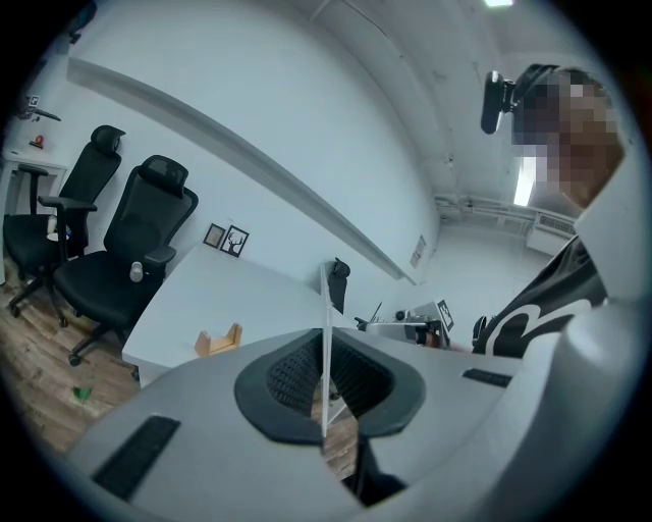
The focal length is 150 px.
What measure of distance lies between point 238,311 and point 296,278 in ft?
2.850

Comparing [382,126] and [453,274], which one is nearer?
[382,126]

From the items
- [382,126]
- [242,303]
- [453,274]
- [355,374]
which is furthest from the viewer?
[453,274]

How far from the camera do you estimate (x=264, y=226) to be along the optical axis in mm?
1067

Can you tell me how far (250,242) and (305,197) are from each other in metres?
0.546

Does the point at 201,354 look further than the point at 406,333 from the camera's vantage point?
Yes

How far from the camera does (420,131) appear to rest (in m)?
1.388

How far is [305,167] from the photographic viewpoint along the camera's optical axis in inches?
38.35

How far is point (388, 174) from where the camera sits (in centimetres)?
146.4

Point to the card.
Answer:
(327, 336)

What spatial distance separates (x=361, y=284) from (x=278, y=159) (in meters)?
1.555

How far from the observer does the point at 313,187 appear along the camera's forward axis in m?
1.046

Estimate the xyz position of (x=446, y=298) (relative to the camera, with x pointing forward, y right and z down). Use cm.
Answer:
(224.3, 212.2, 68.5)

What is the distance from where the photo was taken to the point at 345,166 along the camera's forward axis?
115.3 cm

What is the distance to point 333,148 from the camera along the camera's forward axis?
104.9cm

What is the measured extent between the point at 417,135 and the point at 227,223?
232.4 cm

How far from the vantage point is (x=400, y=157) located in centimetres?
152.1

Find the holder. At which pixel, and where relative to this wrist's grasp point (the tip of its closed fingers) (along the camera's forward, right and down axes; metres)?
(219, 341), offset (0.159, -0.235, 0.123)

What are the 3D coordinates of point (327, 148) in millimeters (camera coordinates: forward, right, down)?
(1021, 17, -842)
